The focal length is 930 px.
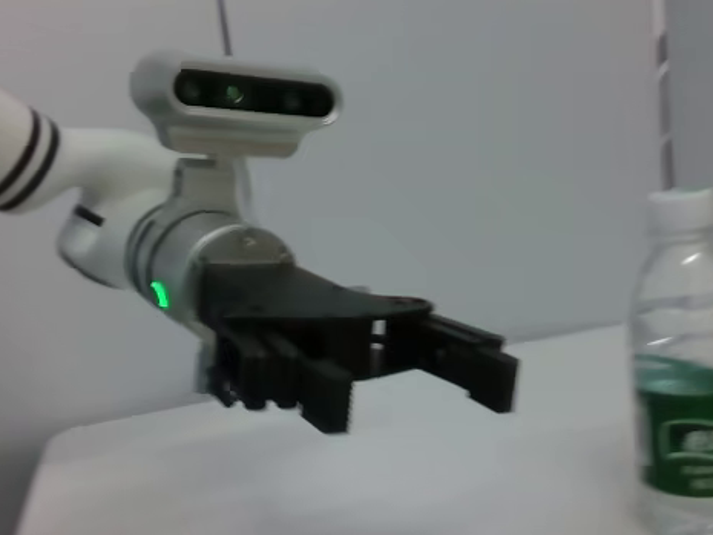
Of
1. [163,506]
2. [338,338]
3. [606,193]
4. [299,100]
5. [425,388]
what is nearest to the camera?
[338,338]

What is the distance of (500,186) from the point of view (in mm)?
866

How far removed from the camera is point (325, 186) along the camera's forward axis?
842 mm

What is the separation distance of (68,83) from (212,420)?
1.010 ft

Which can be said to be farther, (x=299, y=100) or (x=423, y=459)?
(x=423, y=459)

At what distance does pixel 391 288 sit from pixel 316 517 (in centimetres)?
33.6

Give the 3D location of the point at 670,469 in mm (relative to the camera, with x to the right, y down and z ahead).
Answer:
(155, 100, 460)

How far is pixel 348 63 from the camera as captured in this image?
0.83 m

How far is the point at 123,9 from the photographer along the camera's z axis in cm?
79.0

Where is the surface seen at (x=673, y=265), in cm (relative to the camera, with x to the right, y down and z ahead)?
(15.6, -0.1, 45.4)

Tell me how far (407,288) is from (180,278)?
47.7cm

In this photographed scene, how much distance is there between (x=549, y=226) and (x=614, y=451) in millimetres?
320

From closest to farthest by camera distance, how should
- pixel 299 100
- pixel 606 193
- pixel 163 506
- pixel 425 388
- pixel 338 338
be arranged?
pixel 338 338
pixel 299 100
pixel 163 506
pixel 425 388
pixel 606 193

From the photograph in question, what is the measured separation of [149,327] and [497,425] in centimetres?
32.6

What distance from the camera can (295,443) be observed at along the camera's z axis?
689mm

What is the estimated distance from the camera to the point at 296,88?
0.41 m

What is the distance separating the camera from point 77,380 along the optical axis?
0.81 m

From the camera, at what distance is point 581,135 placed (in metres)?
0.87

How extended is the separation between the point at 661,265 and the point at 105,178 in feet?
0.92

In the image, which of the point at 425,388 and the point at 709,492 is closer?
the point at 709,492

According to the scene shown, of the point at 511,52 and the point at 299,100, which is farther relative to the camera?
the point at 511,52

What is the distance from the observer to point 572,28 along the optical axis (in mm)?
849

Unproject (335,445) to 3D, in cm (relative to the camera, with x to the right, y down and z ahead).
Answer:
(-1.5, 12.8, 67.4)
